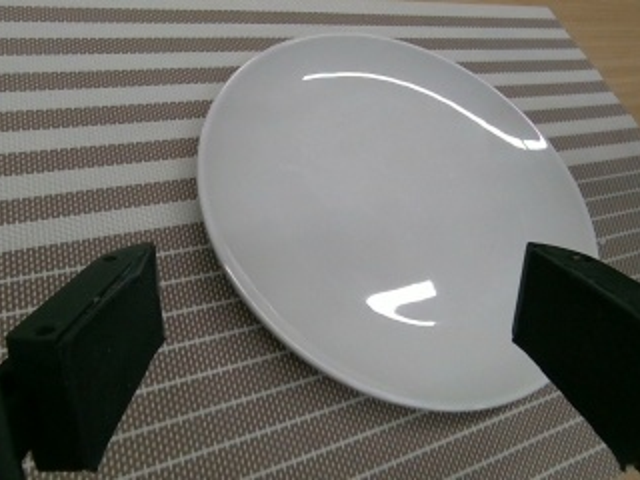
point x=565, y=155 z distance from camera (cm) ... 28.4
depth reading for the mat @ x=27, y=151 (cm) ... 17.5
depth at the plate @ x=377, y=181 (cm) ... 22.4
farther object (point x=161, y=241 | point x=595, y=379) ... point x=161, y=241
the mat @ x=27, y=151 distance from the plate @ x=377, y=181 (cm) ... 15.9
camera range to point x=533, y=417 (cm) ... 19.3
